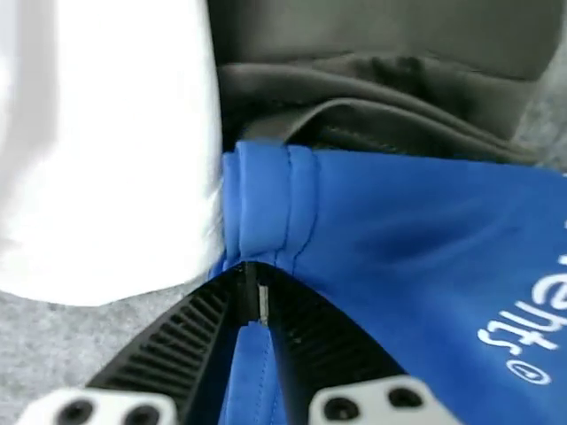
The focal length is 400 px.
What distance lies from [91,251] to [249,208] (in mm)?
52

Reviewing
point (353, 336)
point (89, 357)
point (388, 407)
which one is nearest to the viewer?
point (388, 407)

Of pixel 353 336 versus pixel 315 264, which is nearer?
pixel 353 336

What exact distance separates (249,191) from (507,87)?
7.9cm

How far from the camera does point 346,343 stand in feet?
0.301

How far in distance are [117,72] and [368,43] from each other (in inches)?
2.69

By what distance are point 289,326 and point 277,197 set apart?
0.034 m

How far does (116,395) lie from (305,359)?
38mm

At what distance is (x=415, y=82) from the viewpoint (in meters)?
0.116

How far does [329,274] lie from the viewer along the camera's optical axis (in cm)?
12.5

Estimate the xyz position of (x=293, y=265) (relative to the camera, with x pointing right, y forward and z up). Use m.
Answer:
(0.006, 0.123, -0.018)

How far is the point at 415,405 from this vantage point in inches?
2.95

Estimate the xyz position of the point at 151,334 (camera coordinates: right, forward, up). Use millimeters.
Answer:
(-29, 96, -30)

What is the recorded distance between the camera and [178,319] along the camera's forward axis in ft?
0.331

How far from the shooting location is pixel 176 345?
0.092m

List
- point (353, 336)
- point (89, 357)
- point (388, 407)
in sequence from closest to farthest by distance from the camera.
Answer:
1. point (388, 407)
2. point (353, 336)
3. point (89, 357)

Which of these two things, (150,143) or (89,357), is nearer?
(150,143)

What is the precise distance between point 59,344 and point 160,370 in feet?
0.251

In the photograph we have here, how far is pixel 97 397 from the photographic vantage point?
0.074 meters

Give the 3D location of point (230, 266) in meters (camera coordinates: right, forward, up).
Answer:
(-0.013, 0.125, -0.018)

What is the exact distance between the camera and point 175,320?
0.329ft

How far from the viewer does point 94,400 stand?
7.3 cm

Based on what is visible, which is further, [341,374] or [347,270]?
[347,270]
